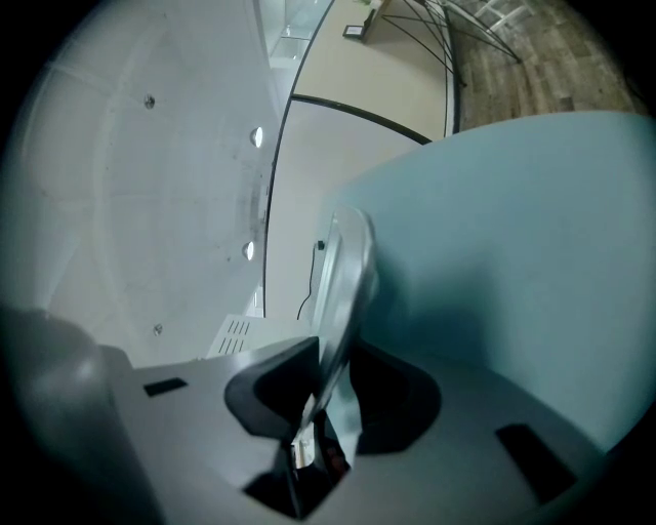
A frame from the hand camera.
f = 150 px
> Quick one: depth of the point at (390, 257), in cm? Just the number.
14.5
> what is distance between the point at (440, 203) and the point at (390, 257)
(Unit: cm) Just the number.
6.8
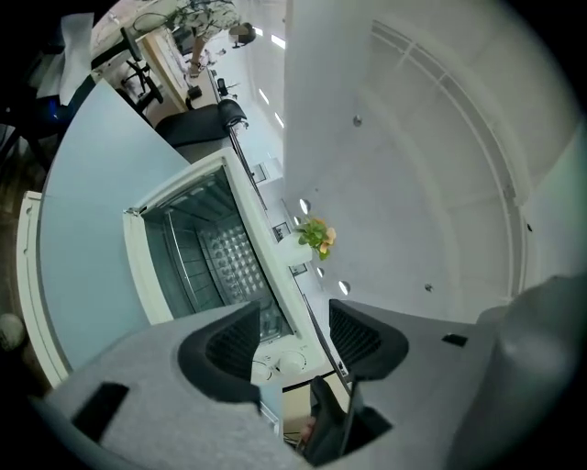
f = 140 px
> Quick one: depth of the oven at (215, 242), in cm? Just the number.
43.5
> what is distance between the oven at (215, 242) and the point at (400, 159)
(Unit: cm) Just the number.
303.0
